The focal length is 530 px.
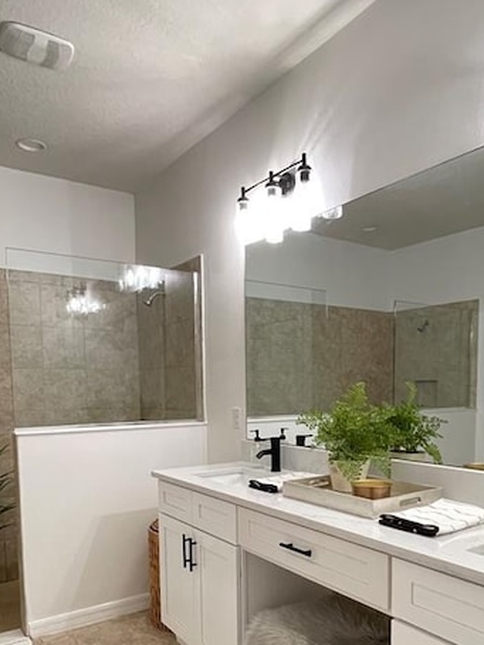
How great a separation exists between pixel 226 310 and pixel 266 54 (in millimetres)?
1139

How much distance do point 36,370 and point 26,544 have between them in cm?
95

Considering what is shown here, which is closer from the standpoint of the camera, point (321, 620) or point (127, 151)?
point (321, 620)

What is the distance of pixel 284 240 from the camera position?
257 cm

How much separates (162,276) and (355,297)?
1.51 metres

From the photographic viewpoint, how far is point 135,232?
13.1 feet

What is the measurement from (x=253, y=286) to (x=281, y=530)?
4.61 ft

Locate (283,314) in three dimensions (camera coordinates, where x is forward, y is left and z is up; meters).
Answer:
(2.62, -0.20, 0.02)

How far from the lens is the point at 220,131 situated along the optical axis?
10.1 ft

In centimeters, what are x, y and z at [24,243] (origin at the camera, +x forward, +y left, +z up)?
(361, 136, 45)

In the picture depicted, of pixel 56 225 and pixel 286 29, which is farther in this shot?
pixel 56 225

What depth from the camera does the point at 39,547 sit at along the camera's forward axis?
8.48 ft

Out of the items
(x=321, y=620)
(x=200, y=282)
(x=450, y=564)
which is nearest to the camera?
(x=450, y=564)

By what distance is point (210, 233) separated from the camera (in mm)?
3107

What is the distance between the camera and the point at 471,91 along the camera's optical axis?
1.79 metres

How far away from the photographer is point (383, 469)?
1881 mm

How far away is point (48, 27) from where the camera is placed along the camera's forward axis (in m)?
2.38

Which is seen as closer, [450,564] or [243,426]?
[450,564]

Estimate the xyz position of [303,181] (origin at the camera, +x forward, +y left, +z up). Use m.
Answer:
(2.38, -0.26, 0.56)

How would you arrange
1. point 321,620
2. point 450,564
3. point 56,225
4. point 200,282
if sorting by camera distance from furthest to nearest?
point 56,225 → point 200,282 → point 321,620 → point 450,564

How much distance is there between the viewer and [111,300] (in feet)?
11.1

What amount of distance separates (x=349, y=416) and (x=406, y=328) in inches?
16.8

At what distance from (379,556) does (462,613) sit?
0.26 m
